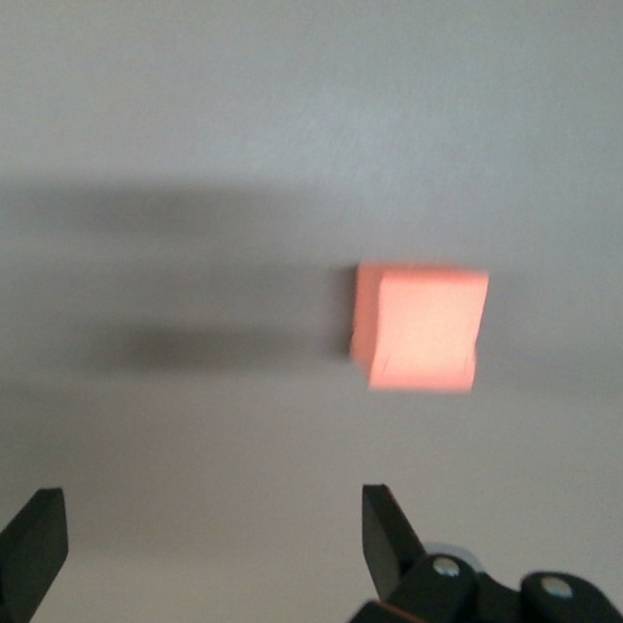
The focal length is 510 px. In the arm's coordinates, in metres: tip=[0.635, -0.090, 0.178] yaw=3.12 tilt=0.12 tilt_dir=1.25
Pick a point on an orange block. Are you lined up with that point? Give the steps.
Orange block: at (417, 313)
Going straight down, the gripper lands at: (239, 336)
Offset right in the image ≈ 0.102 m
Offset up in the image ≈ 0.030 m
Image right, in the arm's axes = (cos(yaw), sin(yaw)) = (cos(3.12), sin(3.12)) = (-1.000, 0.022)
Image up, in the arm's axes = (-sin(yaw), cos(yaw)) = (-0.022, -1.000)
Move = offset right × image right + offset up × image up = 0.102 × (-1.000, 0.022) + 0.030 × (-0.022, -1.000) = (-0.103, -0.028) m
New position = tip + move = (0.635, -0.090) + (-0.103, -0.028) = (0.532, -0.118) m
Distance to move = √((-0.103)² + (-0.028)²) = 0.107 m
Lined up (within 0.02 m)? 0.107 ≥ 0.02, so no
